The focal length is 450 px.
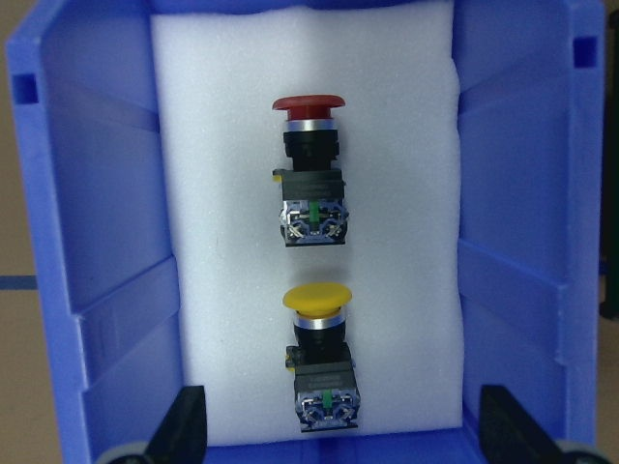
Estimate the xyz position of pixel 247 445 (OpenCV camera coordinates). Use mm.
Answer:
(-41, 133, 281)

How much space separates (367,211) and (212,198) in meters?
0.092

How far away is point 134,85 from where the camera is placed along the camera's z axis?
0.233 m

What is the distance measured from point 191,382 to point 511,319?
0.613ft

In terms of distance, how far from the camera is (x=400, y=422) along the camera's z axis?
280 mm

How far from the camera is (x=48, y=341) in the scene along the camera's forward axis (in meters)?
0.165

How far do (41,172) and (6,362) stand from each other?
8.43 inches

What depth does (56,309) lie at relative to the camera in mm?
164

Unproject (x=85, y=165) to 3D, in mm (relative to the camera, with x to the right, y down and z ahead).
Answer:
(-92, -28, 183)

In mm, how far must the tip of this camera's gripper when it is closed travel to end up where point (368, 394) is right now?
128

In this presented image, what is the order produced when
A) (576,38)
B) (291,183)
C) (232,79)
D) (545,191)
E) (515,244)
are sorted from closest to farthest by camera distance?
1. (576,38)
2. (545,191)
3. (515,244)
4. (291,183)
5. (232,79)

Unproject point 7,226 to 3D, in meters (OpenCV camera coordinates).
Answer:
(-0.200, -0.005, 0.294)

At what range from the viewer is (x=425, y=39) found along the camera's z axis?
254 mm

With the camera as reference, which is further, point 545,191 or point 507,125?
point 507,125

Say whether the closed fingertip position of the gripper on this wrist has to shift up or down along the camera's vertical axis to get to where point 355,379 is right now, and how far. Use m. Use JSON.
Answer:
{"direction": "down", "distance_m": 0.024}

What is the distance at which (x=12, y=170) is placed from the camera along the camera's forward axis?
0.290 m

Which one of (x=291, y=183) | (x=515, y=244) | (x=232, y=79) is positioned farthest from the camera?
(x=232, y=79)

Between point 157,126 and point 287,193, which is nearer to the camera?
point 287,193

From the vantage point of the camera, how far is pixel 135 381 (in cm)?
21.2

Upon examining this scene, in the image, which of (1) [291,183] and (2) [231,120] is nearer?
(1) [291,183]

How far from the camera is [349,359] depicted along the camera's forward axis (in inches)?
9.99

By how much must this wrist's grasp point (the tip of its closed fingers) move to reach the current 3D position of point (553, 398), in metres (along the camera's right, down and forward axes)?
(0.082, 0.007, 0.015)

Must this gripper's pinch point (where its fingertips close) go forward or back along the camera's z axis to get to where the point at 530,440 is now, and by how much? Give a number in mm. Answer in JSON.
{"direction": "back", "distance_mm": 48}

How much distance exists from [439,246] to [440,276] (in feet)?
0.061

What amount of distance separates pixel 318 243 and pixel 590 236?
0.126 metres

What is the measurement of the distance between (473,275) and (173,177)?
18.0cm

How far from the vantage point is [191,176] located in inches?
10.35
